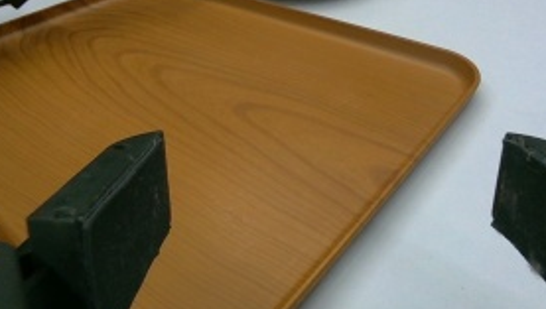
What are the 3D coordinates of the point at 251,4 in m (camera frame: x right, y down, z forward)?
(-0.020, -0.138, 0.386)

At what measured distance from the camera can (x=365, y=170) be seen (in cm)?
22.1

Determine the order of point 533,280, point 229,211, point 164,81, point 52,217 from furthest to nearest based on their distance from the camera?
point 164,81, point 229,211, point 533,280, point 52,217

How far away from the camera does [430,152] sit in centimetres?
23.1

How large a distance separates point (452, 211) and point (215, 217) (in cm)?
11.1

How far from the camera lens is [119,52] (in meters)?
0.354

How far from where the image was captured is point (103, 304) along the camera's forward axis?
71 millimetres

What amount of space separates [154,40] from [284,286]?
0.870 ft

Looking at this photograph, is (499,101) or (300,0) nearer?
(499,101)

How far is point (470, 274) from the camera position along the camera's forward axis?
17.3cm

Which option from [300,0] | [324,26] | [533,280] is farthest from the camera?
[300,0]

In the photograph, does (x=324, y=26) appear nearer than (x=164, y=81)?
No

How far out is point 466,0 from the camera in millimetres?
387

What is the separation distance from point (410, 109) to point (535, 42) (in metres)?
0.145

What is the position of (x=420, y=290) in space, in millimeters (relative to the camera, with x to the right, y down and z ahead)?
(59, 54, 170)

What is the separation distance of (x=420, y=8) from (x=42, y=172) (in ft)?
1.087

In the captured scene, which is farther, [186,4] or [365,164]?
[186,4]

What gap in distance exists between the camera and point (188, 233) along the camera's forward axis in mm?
201

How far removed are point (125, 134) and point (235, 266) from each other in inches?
4.86

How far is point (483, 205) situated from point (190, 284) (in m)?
0.138

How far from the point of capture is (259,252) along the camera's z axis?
0.189 meters

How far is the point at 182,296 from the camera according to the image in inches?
6.94

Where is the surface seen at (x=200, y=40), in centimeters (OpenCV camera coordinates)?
(-6.1, -9.7, 35.9)
